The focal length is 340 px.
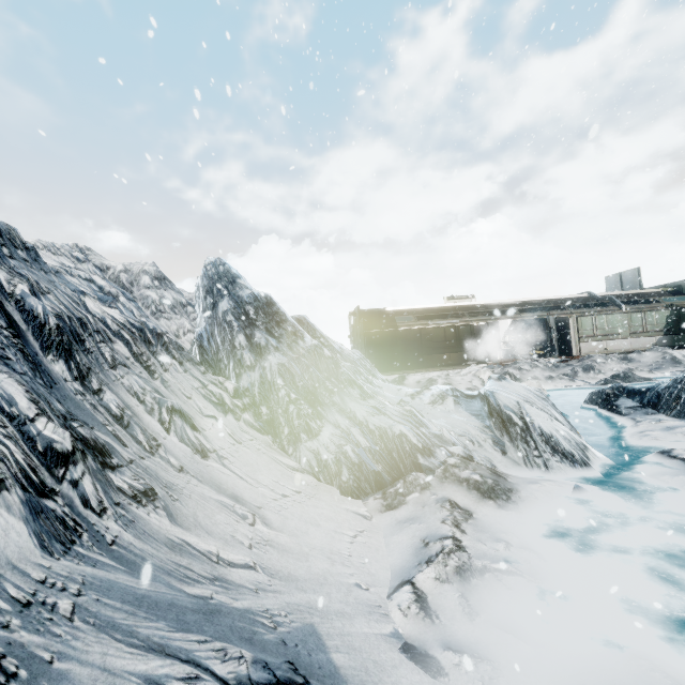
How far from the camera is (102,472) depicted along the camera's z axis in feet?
9.32

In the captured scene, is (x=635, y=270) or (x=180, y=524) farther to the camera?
(x=635, y=270)

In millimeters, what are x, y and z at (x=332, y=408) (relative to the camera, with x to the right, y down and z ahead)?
(-197, 1278, 6652)

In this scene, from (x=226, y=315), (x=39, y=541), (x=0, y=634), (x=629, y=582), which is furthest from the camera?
(x=226, y=315)

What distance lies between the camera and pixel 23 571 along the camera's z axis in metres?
1.78

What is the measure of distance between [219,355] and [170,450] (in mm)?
4112

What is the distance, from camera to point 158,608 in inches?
83.0

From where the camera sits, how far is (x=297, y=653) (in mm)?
2309

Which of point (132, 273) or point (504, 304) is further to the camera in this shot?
point (504, 304)

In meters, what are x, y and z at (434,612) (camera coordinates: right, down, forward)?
(0.80, 2.36, 2.99)

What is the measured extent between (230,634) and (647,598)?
3.80 metres

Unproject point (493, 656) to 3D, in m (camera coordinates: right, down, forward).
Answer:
(1.17, 2.43, 2.65)

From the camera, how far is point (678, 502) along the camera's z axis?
4.81 meters

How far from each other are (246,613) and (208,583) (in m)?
0.39

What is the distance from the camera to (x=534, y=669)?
2562 mm

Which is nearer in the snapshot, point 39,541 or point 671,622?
point 39,541

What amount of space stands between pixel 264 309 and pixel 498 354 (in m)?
18.8

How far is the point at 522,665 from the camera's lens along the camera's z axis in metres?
2.60

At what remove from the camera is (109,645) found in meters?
1.67

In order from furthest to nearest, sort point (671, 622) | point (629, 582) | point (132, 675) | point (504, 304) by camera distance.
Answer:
1. point (504, 304)
2. point (629, 582)
3. point (671, 622)
4. point (132, 675)

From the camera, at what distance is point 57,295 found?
15.2 feet

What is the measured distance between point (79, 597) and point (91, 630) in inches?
8.7

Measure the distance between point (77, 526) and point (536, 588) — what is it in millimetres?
3987
